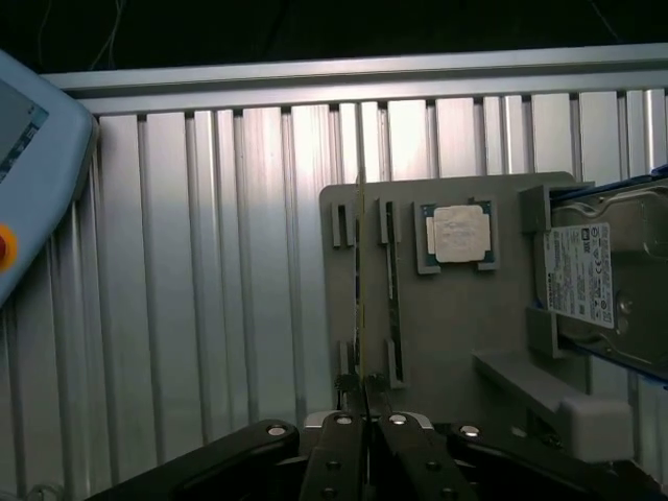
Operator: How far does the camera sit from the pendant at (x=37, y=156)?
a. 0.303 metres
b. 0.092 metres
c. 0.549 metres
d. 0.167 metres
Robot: a.
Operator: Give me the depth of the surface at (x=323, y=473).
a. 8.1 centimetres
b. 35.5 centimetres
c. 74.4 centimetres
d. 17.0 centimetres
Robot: a.
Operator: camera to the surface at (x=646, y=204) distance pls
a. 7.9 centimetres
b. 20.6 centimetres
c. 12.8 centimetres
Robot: b.
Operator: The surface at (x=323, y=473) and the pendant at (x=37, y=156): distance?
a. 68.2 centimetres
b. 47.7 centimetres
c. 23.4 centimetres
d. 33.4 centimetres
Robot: d.
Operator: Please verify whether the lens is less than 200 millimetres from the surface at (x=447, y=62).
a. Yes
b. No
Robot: b.
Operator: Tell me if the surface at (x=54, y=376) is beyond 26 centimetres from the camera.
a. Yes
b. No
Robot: a.
